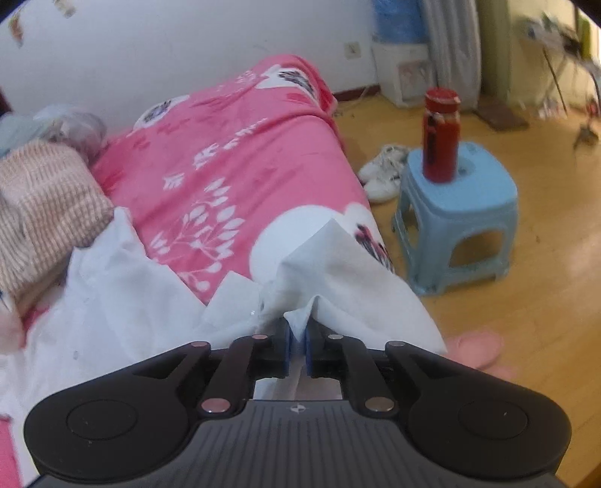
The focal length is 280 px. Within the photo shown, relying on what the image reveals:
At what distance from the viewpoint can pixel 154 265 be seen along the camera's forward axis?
0.755 feet

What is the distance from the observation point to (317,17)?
3.393 feet

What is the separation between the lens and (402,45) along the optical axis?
1000mm

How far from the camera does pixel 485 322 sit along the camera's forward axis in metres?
0.57

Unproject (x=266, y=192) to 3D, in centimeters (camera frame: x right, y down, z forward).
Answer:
(-3.1, -6.4, 27.1)

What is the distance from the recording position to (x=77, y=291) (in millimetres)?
278

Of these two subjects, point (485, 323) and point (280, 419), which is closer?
point (280, 419)

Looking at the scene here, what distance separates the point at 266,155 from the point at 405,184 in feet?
1.43

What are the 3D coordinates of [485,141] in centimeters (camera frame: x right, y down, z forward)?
(79.3, -49.0, 92.9)

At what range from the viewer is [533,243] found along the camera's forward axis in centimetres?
62.8

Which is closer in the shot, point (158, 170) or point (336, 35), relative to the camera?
point (158, 170)

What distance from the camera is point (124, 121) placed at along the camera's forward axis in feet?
4.14

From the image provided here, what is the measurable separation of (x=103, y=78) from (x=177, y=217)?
1.52m

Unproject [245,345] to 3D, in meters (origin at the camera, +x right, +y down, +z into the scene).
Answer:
(-0.017, 0.029, 0.086)

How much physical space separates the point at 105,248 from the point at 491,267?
78.7cm

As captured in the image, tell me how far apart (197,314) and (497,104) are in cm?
161.2

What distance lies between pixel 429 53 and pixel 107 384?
1.56 metres

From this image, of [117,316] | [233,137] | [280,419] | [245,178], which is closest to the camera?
[280,419]

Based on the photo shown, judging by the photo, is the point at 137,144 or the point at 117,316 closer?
the point at 117,316

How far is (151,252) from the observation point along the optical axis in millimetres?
276

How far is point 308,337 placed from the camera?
9.9 cm

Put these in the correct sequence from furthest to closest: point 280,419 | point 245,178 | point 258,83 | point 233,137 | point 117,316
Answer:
point 258,83
point 233,137
point 245,178
point 117,316
point 280,419

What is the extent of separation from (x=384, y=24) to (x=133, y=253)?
143.9cm
